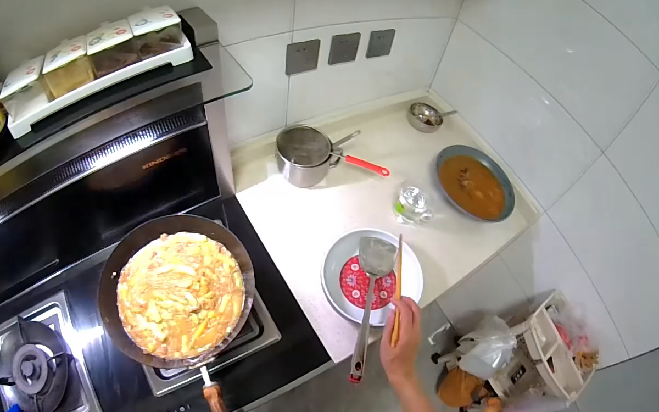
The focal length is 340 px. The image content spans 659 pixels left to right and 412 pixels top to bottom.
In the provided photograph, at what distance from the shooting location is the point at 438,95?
1.176 meters

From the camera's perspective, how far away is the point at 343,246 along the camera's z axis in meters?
0.786

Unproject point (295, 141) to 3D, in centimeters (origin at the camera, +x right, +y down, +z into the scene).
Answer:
(-8.2, -16.2, 83.4)

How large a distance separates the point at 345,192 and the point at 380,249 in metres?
0.202

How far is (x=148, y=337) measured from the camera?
554 mm

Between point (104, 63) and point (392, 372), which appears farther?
point (392, 372)

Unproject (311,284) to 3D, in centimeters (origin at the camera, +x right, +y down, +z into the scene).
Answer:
(-4.0, 17.9, 76.2)

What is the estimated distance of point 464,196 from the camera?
934mm

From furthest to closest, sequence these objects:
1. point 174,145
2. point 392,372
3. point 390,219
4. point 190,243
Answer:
point 390,219, point 174,145, point 190,243, point 392,372

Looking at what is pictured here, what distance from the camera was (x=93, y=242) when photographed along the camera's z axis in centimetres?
69.7

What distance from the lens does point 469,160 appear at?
1005 millimetres

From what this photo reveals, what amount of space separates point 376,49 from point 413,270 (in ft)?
1.942

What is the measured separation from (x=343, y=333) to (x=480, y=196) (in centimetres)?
56.5

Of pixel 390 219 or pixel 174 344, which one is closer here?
pixel 174 344

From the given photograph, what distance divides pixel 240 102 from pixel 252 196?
0.250m

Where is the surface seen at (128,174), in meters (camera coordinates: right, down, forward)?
(-0.480, -0.087, 0.712)

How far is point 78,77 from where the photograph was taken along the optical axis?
36.0cm

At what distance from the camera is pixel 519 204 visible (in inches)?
36.85

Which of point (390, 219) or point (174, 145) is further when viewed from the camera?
point (390, 219)

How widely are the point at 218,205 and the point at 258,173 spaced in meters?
0.139

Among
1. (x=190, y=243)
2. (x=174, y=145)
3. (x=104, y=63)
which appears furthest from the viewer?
(x=174, y=145)

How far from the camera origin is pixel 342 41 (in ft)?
2.611

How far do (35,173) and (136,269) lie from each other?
12.82 inches
